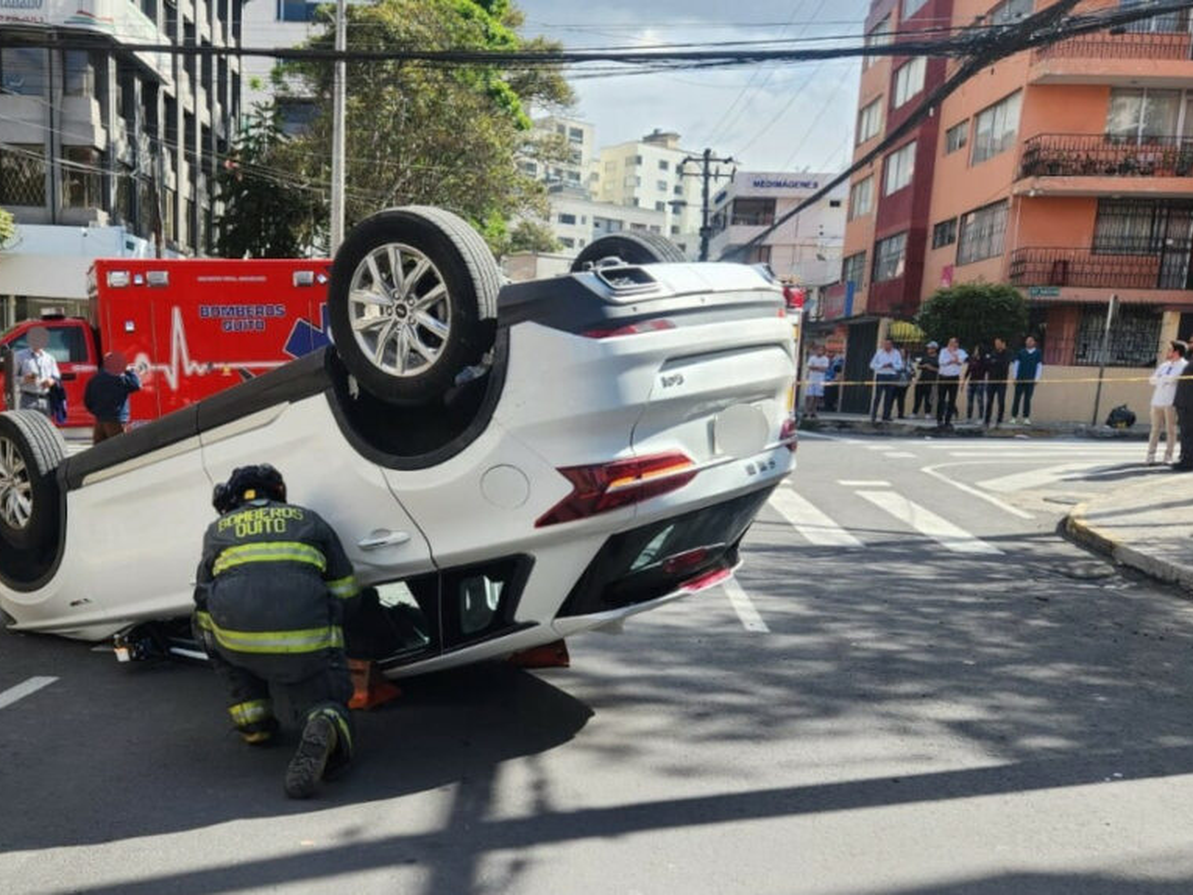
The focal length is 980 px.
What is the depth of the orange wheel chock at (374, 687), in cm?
435.2
